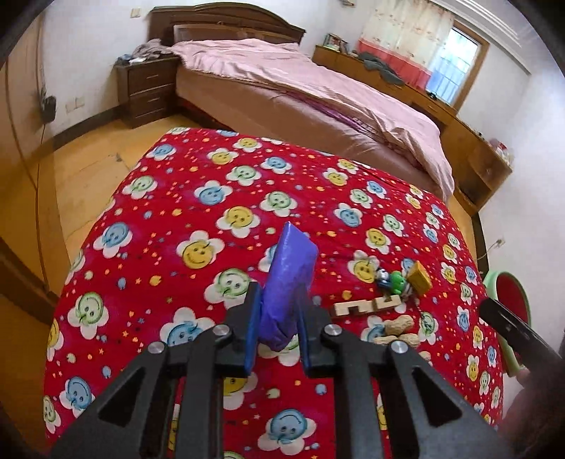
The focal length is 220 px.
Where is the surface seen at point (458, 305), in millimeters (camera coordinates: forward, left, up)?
(209, -243, -99)

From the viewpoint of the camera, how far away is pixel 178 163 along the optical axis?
0.798ft

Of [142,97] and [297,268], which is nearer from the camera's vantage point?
[297,268]

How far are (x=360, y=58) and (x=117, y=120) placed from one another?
3201mm

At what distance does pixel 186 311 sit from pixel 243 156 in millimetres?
214

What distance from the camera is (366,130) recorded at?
2.608 ft

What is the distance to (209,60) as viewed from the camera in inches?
42.36

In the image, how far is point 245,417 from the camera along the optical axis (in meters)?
0.106

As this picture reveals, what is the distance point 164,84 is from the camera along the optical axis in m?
1.145

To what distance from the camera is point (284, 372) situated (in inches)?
5.25

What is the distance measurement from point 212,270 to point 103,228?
123 mm

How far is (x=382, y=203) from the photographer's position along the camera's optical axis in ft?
0.967

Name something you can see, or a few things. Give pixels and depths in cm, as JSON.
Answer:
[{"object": "red quilt", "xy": [176, 219], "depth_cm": 19.1}, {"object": "small green toy", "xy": [395, 280], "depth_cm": 19.2}, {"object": "purple wrapper", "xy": [288, 282], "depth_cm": 12.4}]

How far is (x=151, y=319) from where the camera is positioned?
0.431 ft

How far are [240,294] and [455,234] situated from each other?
1.313 feet

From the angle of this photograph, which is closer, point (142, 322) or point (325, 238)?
point (142, 322)

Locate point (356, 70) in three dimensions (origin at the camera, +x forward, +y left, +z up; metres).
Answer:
(2.363, -1.108, 2.383)

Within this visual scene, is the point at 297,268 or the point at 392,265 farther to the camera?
the point at 392,265
